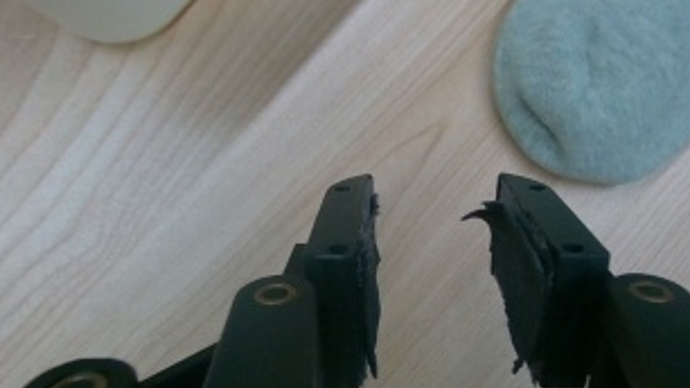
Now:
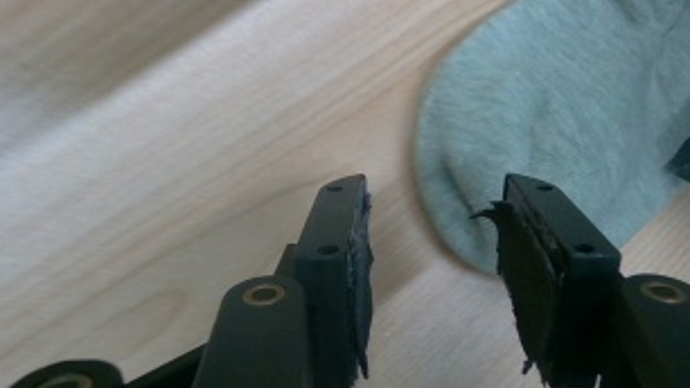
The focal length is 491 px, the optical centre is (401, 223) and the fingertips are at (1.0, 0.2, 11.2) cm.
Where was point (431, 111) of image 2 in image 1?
[502, 59]
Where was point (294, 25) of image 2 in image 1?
[384, 20]
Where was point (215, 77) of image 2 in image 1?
[336, 73]
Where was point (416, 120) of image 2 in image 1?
[491, 69]
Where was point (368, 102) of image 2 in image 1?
[451, 64]
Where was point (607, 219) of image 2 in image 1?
[672, 114]
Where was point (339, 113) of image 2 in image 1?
[430, 78]
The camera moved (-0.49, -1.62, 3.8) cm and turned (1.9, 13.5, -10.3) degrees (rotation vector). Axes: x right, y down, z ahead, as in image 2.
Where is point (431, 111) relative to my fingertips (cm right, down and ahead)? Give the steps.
Same point in image 1: (502, 59)
Lens distortion: small
Without the rotation = (502, 59) rotated by (-1.9, -13.5, 10.3) degrees = (410, 91)
Disparity in x = 410 - 431 = -21 px
Pixels from centre = 410 - 401 = 9 px
Depth = (focal length * move right - pixels from centre * move ahead) / disparity = (491 * (-0.49) - 9 * 3.8) / (-21) = (-240.59 - 34.2) / (-21) = -274.79 / (-21) = 13.1 cm
Right of the camera = (x - centre x) * depth / focal length = (431 - 401) * 13.1 / 491 = 0.8 cm
Down from the camera = (y - centre y) * depth / focal length = (111 - 223) * 13.1 / 491 = -3.0 cm
Offset = (right, down, depth) - fingertips = (0.8, -3.0, 13.1) - (1.0, 0.2, 11.2) = (-0.2, -3.2, 1.9) cm
Between the fingers? no
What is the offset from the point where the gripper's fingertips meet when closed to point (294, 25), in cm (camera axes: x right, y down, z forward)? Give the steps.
Same point in image 1: (384, 20)
Lens distortion: small
Without the rotation = (384, 20) rotated by (-1.9, -13.5, 10.3) degrees = (303, 23)
Disparity in x = 303 - 294 = 9 px, too small to triangulate
Depth ≈ 12.9 cm
Right of the camera = (x - centre x) * depth / focal length = (294 - 401) * 12.9 / 491 = -2.8 cm
Down from the camera = (y - centre y) * depth / focal length = (25 - 223) * 12.9 / 491 = -5.2 cm
Offset = (right, down, depth) - fingertips = (-2.8, -5.2, 12.9) - (1.0, 0.2, 11.2) = (-3.8, -5.4, 1.7) cm
Between the fingers? no
